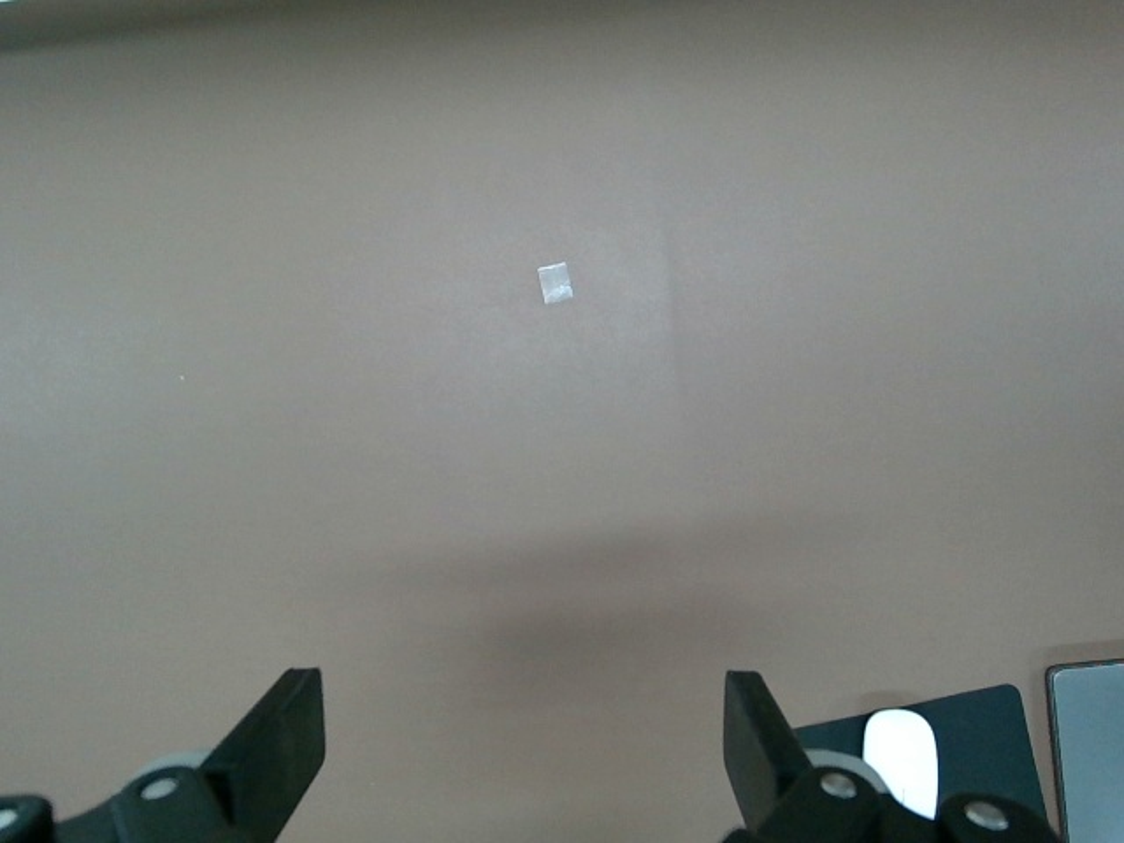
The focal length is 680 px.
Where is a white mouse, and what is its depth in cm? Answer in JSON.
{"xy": [900, 742], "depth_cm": 55.2}
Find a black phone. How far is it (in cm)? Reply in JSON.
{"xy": [1082, 692], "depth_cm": 54.6}
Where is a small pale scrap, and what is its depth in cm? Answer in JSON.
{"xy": [552, 276], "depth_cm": 55.7}
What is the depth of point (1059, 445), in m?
0.55
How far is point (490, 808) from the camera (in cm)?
58.2
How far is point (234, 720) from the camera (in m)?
0.59
